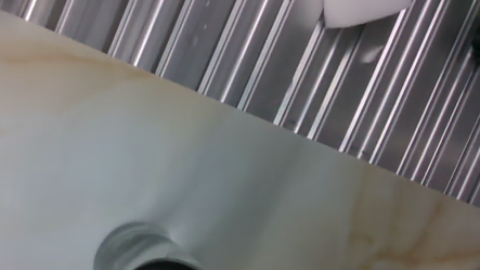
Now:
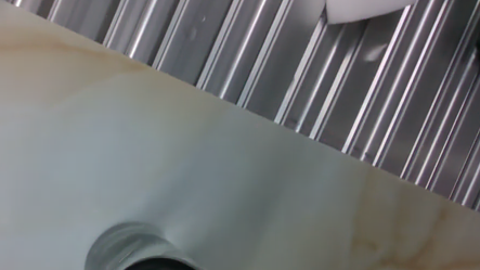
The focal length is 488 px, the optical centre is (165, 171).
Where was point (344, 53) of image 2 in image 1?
[341, 55]
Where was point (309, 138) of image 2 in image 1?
[307, 138]
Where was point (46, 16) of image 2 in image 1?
[54, 29]
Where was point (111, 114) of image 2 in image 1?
[116, 120]
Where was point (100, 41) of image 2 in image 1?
[105, 51]
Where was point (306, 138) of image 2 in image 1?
[304, 138]
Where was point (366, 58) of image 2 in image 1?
[363, 59]
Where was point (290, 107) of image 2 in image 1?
[289, 109]
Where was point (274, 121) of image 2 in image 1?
[273, 123]
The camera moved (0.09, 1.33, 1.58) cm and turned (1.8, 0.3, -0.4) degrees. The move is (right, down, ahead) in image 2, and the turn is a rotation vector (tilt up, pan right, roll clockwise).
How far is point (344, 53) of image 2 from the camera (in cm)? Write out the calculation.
In image 1: (341, 55)
Lens distortion: small
Without the rotation = (341, 55) rotated by (-1.8, -0.3, 0.4) degrees = (338, 72)
Shift in y = 72 - 53 = 19 px
Pixels from centre = 72 - 171 = -99 px
Depth = (focal length * move down - pixels from centre * move ahead) / shift = (488 * 1.33 - (-99) * 1.58) / 19 = (649.04 - (-156.42)) / 19 = 805.46 / 19 = 42.4 cm
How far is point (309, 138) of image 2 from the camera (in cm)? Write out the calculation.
In image 1: (307, 138)
Lens distortion: small
Without the rotation = (307, 138) rotated by (-1.8, -0.3, 0.4) degrees = (304, 154)
Shift in y = 154 - 138 = 16 px
Pixels from centre = 154 - 171 = -17 px
Depth = (focal length * move down - pixels from centre * move ahead) / shift = (488 * 1.33 - (-17) * 1.58) / 16 = (649.04 - (-26.86)) / 16 = 675.9 / 16 = 42.2 cm
